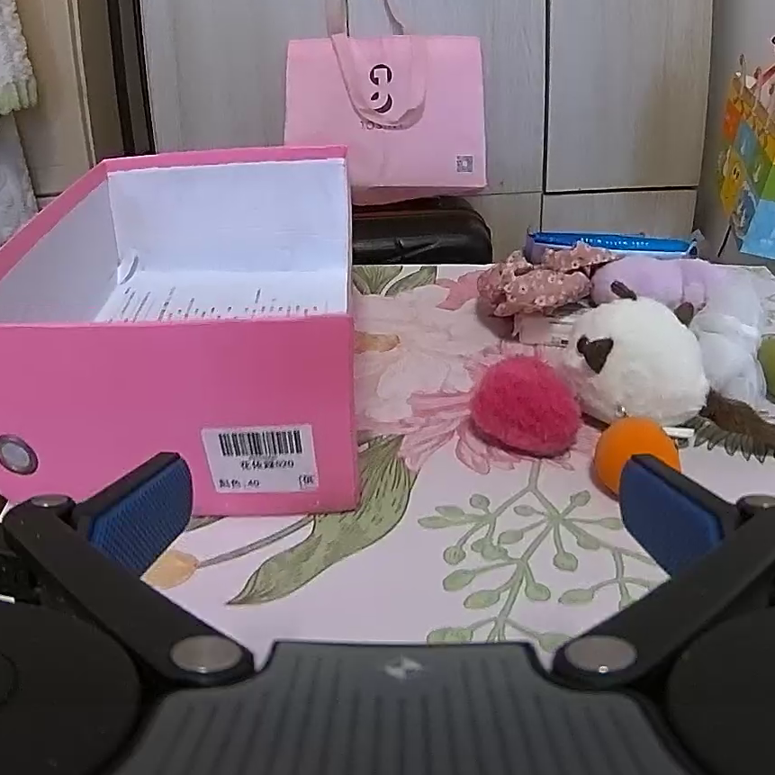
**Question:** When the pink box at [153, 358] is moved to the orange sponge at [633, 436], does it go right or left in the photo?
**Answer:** right

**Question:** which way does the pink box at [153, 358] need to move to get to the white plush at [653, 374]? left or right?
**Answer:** right

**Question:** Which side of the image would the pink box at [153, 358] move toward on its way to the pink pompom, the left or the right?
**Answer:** right

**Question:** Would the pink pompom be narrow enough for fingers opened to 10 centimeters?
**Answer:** yep

